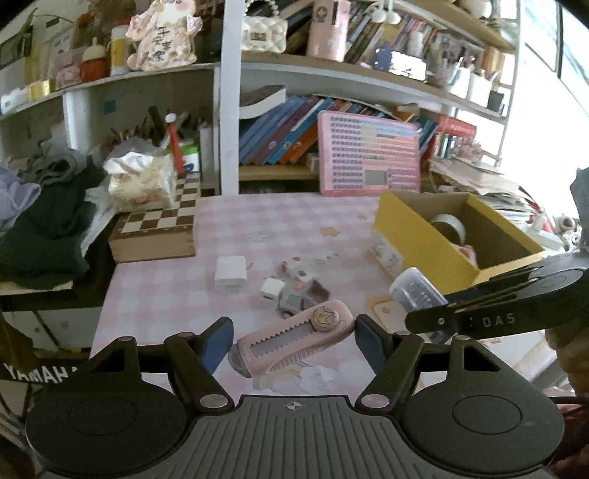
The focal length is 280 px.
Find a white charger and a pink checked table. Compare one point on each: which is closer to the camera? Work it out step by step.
White charger: pixel (231, 273), depth ≈ 36.1 cm
Pink checked table: pixel (228, 221), depth ≈ 52.4 cm
Comparison: 36.1 < 52.4
Closer to the camera: white charger
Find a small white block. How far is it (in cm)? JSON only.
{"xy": [272, 289], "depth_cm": 34.6}
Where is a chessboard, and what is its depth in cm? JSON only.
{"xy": [158, 225], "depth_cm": 40.4}
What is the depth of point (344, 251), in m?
0.48
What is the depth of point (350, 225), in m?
0.55
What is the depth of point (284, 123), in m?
0.64
